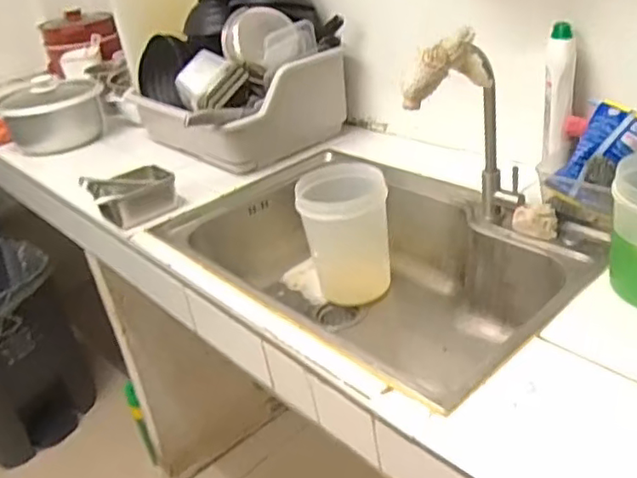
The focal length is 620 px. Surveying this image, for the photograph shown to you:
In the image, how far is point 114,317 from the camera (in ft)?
4.511

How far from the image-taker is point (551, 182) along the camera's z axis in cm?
89.4

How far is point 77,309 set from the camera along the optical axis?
1.767 metres

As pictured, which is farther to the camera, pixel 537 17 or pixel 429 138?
pixel 429 138

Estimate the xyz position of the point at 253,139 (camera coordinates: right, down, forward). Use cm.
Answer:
(-12.3, -18.9, 119.0)

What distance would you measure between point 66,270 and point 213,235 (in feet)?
2.385

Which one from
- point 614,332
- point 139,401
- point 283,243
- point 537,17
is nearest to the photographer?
point 614,332

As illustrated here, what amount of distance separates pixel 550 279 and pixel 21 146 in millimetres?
1134

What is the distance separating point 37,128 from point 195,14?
0.422m

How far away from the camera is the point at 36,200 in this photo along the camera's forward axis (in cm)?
140.9

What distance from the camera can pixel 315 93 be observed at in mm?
1250

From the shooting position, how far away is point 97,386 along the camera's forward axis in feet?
6.276

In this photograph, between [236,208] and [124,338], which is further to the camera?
[124,338]

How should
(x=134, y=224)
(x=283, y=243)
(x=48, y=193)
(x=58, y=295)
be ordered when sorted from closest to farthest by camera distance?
(x=134, y=224) → (x=283, y=243) → (x=48, y=193) → (x=58, y=295)

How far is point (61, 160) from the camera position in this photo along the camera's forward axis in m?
1.464

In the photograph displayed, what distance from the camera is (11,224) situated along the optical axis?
1.695 m

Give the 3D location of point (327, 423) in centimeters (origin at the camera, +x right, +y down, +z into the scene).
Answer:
(1.1, 21.8, 73.6)

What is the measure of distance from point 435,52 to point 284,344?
0.413 metres

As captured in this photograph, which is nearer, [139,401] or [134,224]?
[134,224]

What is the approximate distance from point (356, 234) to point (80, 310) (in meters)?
1.012

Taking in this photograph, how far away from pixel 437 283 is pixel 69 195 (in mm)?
881

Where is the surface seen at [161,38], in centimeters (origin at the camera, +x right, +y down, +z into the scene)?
(-31.2, -39.8, 126.0)

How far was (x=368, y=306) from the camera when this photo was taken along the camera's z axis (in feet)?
3.786
